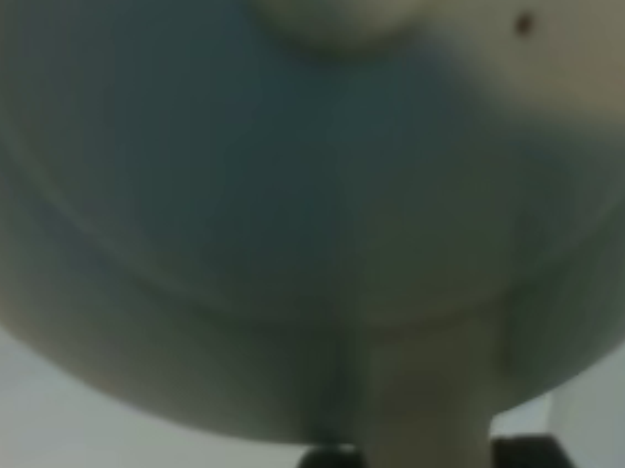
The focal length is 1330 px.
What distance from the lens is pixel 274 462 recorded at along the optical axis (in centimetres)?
34.7

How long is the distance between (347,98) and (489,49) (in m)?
0.020

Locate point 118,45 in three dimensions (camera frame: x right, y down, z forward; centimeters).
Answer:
(-2.5, -2.5, 17.4)

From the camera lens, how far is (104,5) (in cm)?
17.3

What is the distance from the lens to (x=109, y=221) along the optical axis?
0.178m

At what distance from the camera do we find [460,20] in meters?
0.177

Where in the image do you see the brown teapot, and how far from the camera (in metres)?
[323,34], 0.177 metres

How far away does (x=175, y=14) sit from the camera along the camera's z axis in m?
0.175

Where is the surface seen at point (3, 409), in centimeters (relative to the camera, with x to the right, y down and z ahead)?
(-6.0, 3.4, 26.2)

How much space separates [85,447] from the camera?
0.938ft

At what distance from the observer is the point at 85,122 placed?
0.176 metres

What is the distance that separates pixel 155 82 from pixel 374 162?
3.1cm

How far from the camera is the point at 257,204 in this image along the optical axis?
0.174 metres
